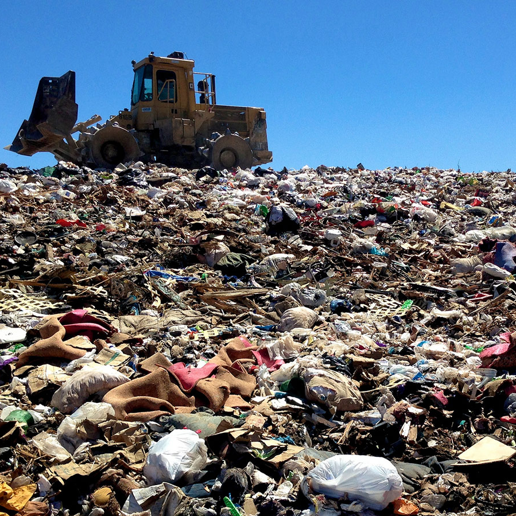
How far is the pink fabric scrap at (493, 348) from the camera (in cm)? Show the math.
Edge pixels: (481, 358), (509, 332)
Physical span ≈ 27.7 cm
Span in the image = √((509 − 481)² + (358 − 332)²) = 38 px
Focal length ≈ 580 px
Distance from the camera = focal length × physical span ÷ span in the image = 580 × 27.7 ÷ 38 = 422.8 cm
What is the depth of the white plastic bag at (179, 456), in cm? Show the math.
Edge pixels: (145, 460), (207, 460)
Physical span ≈ 29.6 cm
Span in the image = 207 − 145 = 62 px
Distance from the camera = focal length × physical span ÷ span in the image = 580 × 29.6 ÷ 62 = 276.9 cm
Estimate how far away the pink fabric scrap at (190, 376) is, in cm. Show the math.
Edge pixels: (168, 368), (216, 368)
Physical span ≈ 31.8 cm
Span in the image = 216 − 168 = 48 px
Distance from the camera = focal length × physical span ÷ span in the image = 580 × 31.8 ÷ 48 = 384.2 cm
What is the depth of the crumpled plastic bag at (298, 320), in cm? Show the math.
Edge pixels: (279, 321), (318, 316)
Physical span ≈ 35.9 cm
Span in the image = √((318 − 279)² + (321 − 316)²) = 39 px
Distance from the camera = focal length × physical span ÷ span in the image = 580 × 35.9 ÷ 39 = 533.9 cm
